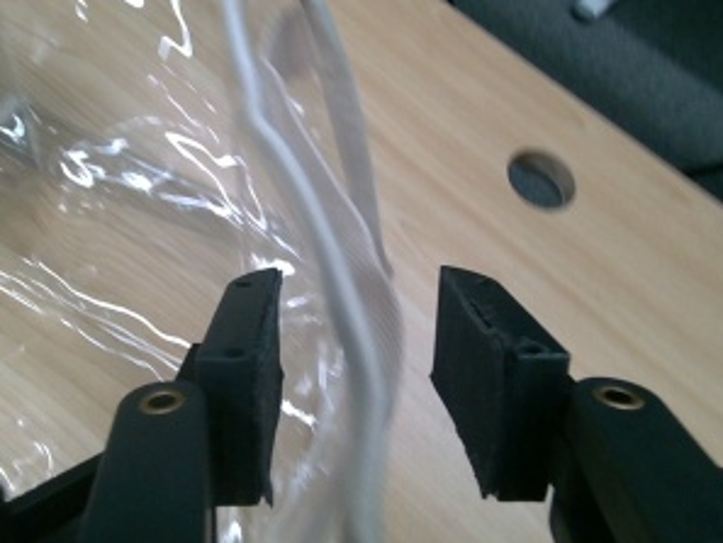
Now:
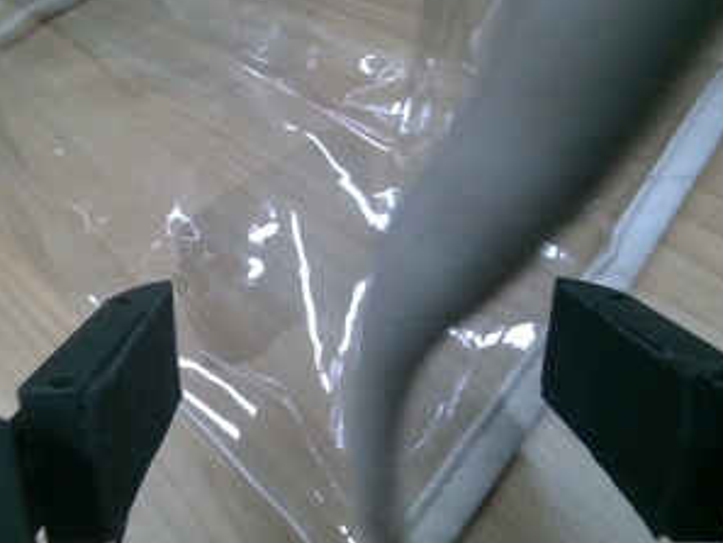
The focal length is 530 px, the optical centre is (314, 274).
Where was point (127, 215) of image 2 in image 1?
out of view
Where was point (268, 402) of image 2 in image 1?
out of view
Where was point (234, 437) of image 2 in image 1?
out of view
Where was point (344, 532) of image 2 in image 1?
out of view
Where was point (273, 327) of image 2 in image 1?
out of view
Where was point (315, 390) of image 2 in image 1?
out of view
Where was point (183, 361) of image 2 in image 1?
out of view
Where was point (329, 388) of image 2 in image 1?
out of view
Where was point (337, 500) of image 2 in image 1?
out of view
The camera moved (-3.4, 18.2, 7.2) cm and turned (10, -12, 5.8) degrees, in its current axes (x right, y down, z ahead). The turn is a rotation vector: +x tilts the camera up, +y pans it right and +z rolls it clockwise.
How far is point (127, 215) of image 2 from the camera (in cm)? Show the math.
Same point in image 1: out of view, so can't triangulate
Depth ≈ 16.1 cm
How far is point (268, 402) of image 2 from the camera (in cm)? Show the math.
Same point in image 1: out of view, so can't triangulate
Depth ≈ 12.7 cm
